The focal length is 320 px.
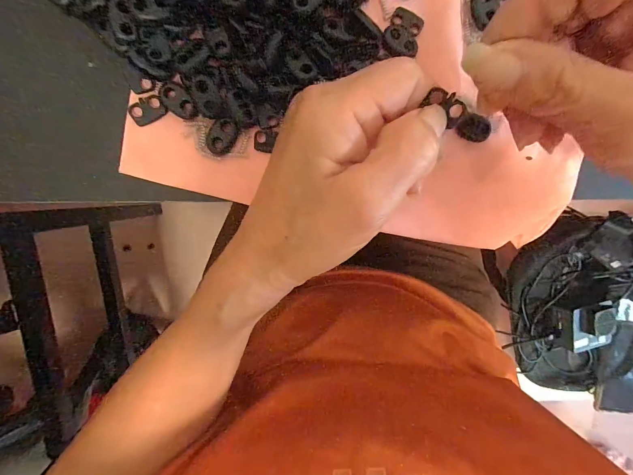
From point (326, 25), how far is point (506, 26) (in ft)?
0.299

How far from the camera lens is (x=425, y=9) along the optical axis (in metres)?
0.181

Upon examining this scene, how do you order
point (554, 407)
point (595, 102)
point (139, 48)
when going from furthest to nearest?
point (554, 407) > point (139, 48) > point (595, 102)

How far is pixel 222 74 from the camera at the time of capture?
169mm

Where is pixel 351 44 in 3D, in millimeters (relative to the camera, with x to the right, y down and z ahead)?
(19, -106, 175)

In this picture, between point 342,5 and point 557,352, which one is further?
point 557,352

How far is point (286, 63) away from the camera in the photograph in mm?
171

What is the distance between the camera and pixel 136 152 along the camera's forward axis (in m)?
0.174

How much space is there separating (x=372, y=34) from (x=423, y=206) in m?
0.102

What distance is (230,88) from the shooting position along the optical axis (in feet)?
0.562

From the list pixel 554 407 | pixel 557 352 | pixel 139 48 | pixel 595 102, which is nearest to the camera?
pixel 595 102

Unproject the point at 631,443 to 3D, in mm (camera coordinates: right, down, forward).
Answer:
(1032, 675, 1051)

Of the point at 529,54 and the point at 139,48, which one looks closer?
the point at 529,54

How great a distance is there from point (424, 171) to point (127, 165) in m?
0.153

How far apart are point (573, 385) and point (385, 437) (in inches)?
21.47

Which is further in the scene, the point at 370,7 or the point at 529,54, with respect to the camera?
the point at 370,7

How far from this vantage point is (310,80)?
173 millimetres

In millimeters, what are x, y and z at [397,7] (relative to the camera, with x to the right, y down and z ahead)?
(46, -130, 180)

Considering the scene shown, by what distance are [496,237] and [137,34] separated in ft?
0.776

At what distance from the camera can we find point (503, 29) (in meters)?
0.116

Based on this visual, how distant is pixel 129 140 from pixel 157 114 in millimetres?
20

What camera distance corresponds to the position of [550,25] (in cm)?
11.5

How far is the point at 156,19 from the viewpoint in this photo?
161mm
